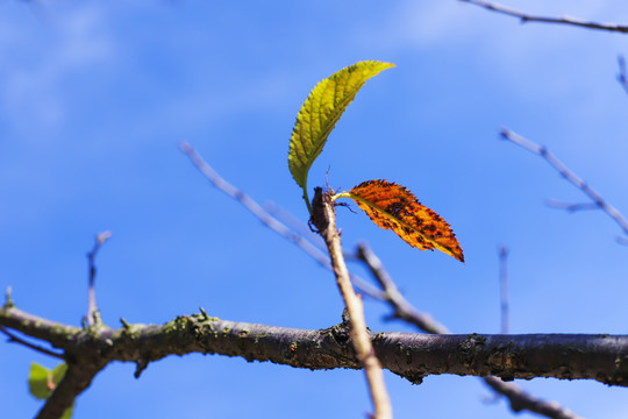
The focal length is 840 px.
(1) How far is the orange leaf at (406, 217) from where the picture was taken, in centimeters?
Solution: 36.9 centimeters
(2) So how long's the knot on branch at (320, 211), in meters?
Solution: 0.017 meters
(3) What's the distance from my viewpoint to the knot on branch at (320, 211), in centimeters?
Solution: 31.2 centimeters
